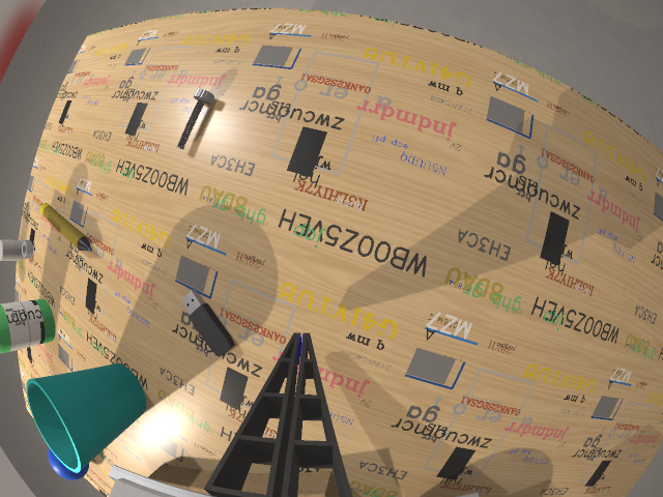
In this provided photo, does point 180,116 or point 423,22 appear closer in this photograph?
point 180,116

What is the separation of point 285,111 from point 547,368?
9.24 inches

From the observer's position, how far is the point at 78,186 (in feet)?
0.674

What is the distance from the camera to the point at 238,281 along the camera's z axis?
17.4cm

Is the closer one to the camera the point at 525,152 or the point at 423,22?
the point at 525,152

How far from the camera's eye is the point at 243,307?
0.567 feet

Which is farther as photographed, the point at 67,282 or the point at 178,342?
the point at 67,282

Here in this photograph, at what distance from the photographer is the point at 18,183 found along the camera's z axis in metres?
1.136

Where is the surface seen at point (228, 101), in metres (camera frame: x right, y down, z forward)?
(-0.071, -0.101, 0.177)

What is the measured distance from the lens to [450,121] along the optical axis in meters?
0.154

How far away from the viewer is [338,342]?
16.3 centimetres

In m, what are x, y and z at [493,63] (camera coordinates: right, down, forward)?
(0.108, -0.123, 0.148)

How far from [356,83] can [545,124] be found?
0.413ft

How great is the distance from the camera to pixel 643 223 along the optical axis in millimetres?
127

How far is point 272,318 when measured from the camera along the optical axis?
0.170 meters

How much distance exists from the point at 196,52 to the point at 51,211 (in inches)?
8.40

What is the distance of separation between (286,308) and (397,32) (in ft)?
0.640
